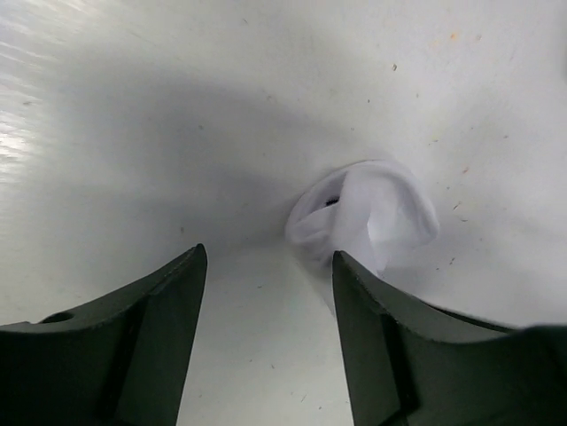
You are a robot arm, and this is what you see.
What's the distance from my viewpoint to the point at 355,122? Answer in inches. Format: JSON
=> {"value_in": 7.6}
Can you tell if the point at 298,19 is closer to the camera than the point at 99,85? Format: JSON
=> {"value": false}
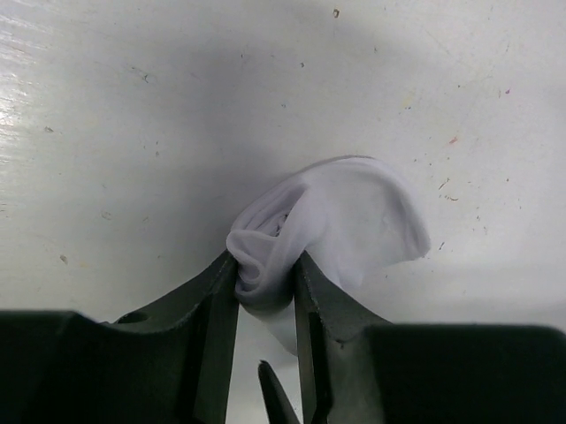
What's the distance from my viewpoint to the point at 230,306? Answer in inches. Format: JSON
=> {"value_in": 4.1}
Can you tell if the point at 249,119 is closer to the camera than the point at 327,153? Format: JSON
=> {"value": true}
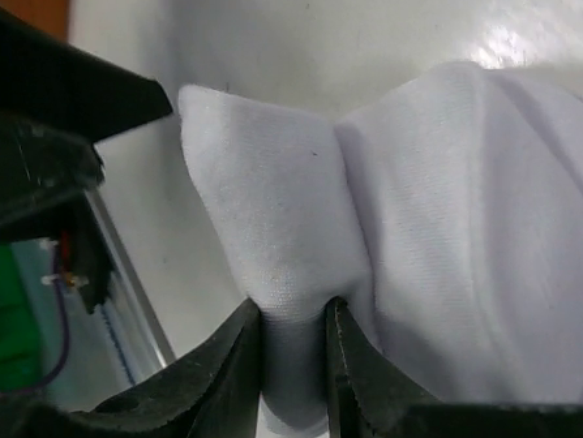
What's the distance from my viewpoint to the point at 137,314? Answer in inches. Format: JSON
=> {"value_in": 12.9}
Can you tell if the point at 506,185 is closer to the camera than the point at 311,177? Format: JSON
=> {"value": true}
